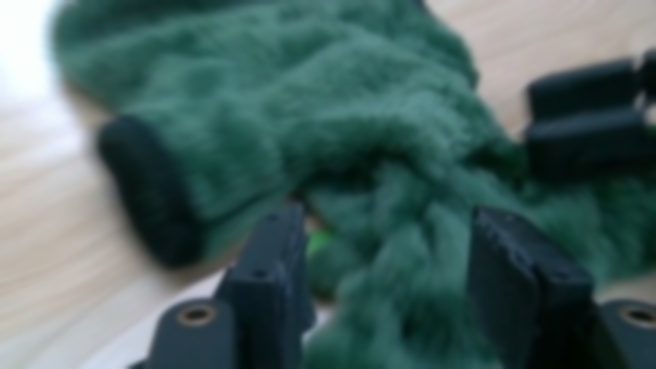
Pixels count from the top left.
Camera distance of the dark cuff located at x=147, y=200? About 13.2 cm.
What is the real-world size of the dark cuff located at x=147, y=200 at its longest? About 4.9 cm.
